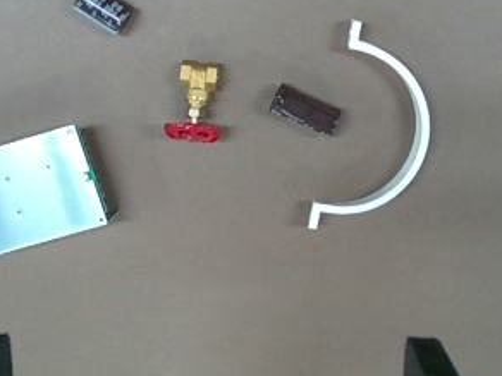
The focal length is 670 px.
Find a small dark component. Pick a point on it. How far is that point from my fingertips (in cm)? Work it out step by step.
Where the fingertips would meet: at (207, 373), depth ≈ 16.4 cm
Small dark component: at (291, 105), depth ≈ 61.2 cm
Forward = object depth - fingertip depth = 61.2 - 16.4 = 44.8 cm
Right of the fingertips ≈ 4.9 cm
Down from the fingertips ≈ -7.7 cm
Distance = √(forward² + right² + down²) = √(44.8² + 4.9² + (-7.7)²) = 45.7 cm
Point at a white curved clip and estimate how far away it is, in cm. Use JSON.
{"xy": [356, 45], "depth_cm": 59.9}
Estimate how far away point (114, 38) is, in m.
0.630
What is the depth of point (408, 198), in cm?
64.4
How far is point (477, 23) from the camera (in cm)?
61.6
